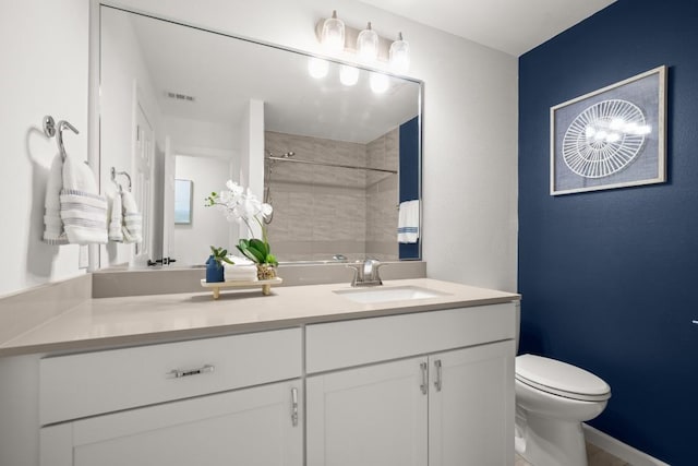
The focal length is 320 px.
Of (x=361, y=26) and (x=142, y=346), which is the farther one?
(x=361, y=26)

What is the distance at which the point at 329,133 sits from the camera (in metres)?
1.67

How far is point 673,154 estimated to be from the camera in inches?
58.2

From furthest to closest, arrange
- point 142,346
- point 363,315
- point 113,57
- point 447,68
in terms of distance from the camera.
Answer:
1. point 447,68
2. point 113,57
3. point 363,315
4. point 142,346

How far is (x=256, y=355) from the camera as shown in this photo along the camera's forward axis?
897 mm

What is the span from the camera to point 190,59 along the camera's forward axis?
140 cm

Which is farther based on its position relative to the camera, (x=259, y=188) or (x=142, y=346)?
(x=259, y=188)

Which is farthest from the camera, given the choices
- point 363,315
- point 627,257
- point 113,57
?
point 627,257

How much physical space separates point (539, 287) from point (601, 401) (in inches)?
32.8

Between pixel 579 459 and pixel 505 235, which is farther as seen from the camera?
pixel 505 235

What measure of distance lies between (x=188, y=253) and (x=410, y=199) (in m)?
1.20

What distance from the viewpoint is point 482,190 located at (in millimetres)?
2117

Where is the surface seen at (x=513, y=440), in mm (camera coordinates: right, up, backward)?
(691, -872, -1332)

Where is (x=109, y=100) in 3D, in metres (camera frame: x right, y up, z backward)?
(-0.94, 0.52, -1.25)

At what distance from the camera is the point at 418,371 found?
1.13 meters

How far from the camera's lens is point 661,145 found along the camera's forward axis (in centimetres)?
149

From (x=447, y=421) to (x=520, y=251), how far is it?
1.46m

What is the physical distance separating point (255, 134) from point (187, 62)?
404 mm

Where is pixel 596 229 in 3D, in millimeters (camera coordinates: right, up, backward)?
(1392, 18, -1782)

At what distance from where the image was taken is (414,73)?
188 centimetres

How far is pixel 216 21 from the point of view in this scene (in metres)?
1.42

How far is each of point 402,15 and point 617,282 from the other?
1.89 m

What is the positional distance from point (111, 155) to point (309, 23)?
1.12 m
